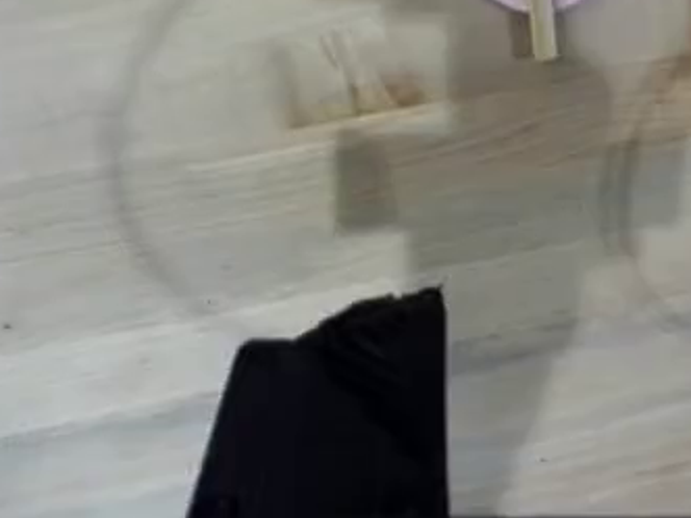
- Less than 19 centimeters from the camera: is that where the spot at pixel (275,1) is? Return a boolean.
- false
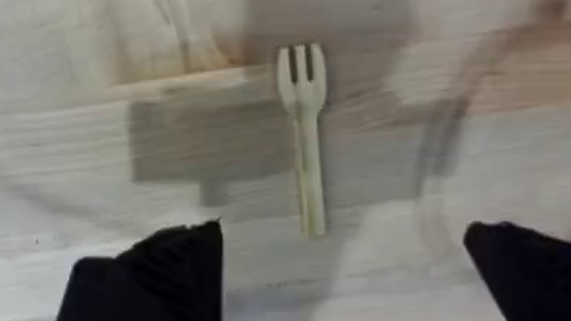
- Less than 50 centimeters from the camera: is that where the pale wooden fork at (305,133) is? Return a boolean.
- true
